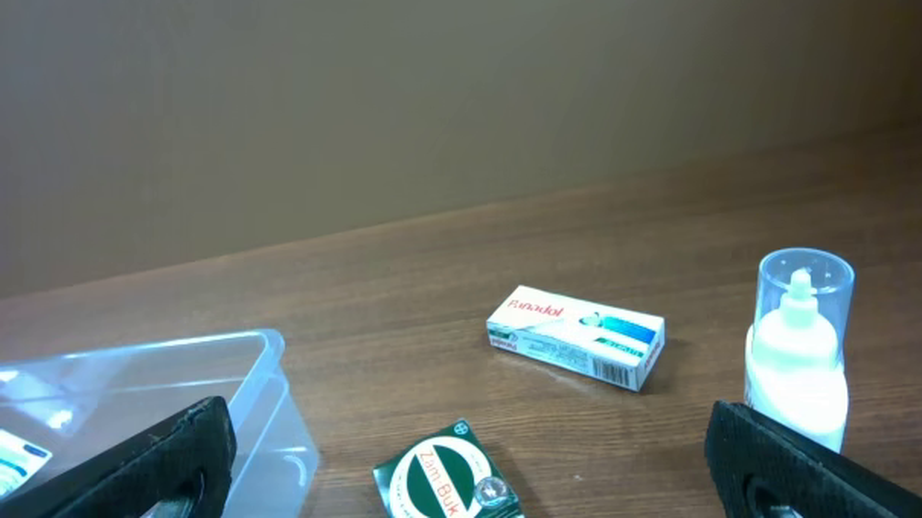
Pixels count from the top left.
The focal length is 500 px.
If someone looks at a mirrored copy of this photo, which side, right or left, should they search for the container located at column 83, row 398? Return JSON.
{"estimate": "right"}
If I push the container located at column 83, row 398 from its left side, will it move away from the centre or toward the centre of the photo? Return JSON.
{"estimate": "toward the centre"}
